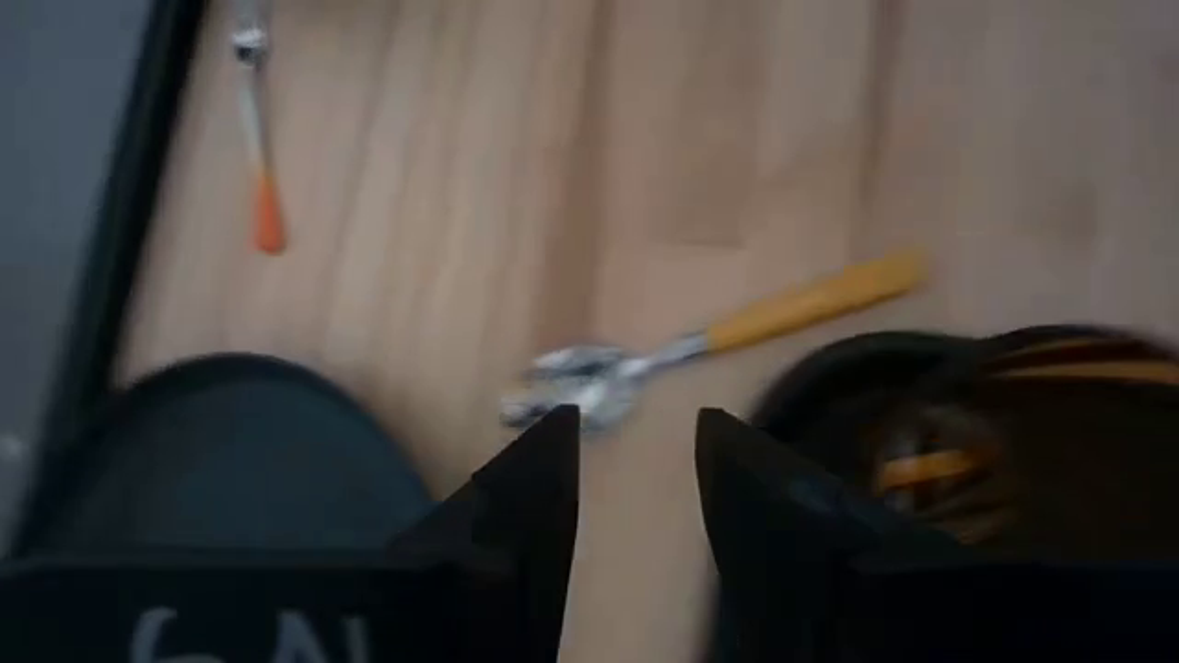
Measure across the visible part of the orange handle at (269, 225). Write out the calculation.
Real size ≈ 4.5 cm
Edges: (269, 175), (269, 253)
Apparent size = 253 - 175 = 78 px
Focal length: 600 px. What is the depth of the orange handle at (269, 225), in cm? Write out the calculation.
Depth = focal length * real size / apparent size = 600 * 4.5 / 78 = 34.6 cm
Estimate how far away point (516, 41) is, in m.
0.313
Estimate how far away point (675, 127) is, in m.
0.286
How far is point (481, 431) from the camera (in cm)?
28.5
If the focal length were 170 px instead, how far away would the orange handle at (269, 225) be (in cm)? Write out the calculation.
Depth = focal length * real size / apparent size = 170 * 4.5 / 78 = 9.8 cm
